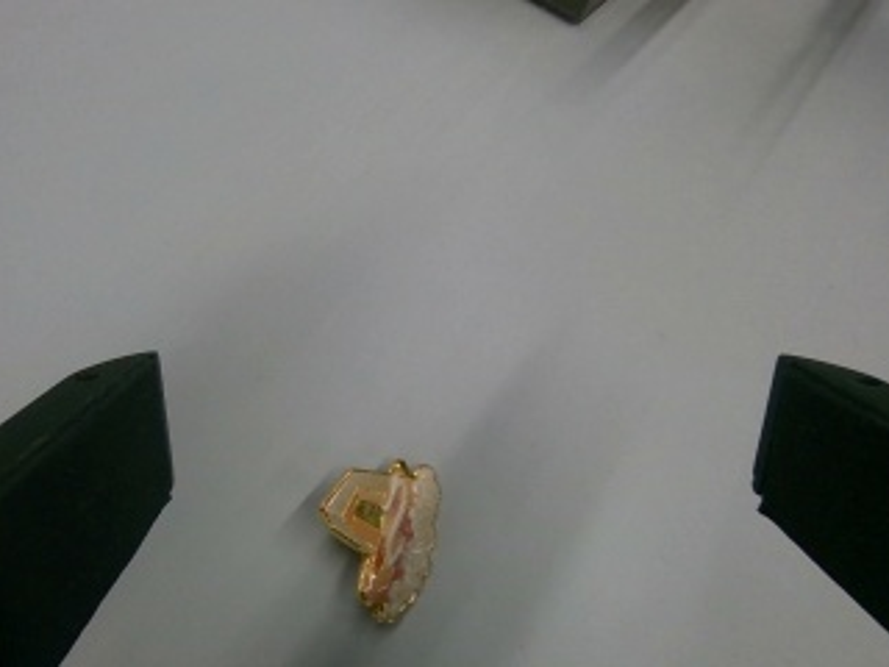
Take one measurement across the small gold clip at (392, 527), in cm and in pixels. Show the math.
Actual span ≈ 3.3 cm
Endpoints: (366, 470), (421, 592)
Span in the image = √((421 - 366)² + (592 - 470)²) = 134 px
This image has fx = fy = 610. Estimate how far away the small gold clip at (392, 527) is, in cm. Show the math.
Distance = focal length × actual span / span in the image = 610 × 3.3 / 134 = 15.0 cm
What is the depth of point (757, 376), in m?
0.195
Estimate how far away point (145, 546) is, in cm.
15.0
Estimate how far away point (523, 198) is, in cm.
21.9
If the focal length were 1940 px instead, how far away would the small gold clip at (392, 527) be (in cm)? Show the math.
Distance = focal length × actual span / span in the image = 1940 × 3.3 / 134 = 47.8 cm
